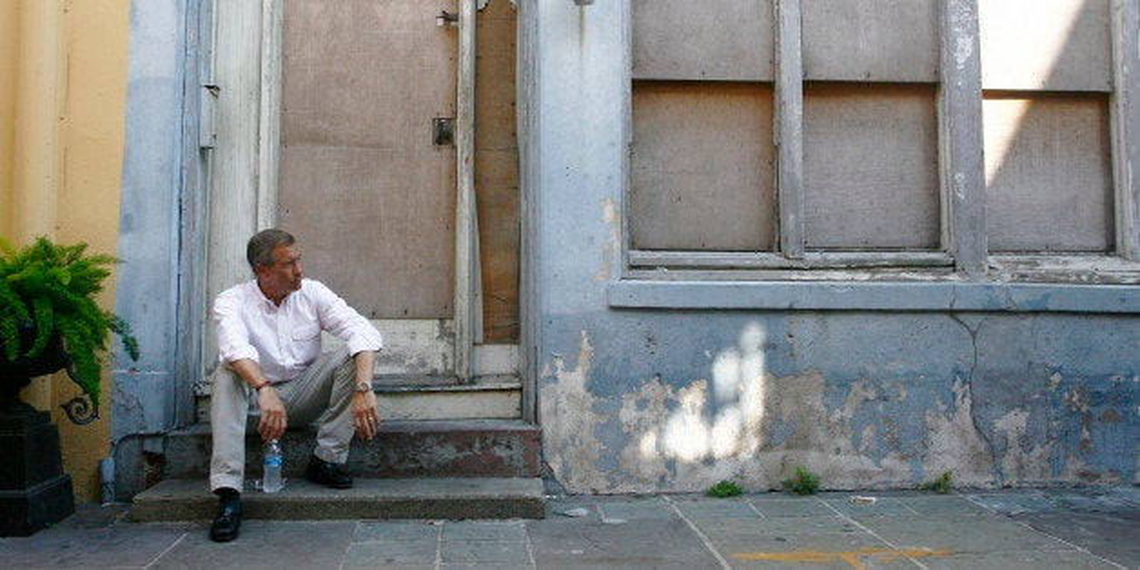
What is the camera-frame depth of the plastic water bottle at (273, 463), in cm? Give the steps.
Opposite edges: (273, 438), (272, 493)
True size across the line of sight: about 26.5 cm
Size in pixels = sqrt((273 - 272)^2 + (493 - 438)^2) = 55 px
Focal length: about 880 px
Distance from the camera = focal length * true size / size in pixels = 880 * 26.5 / 55 = 424.0 cm
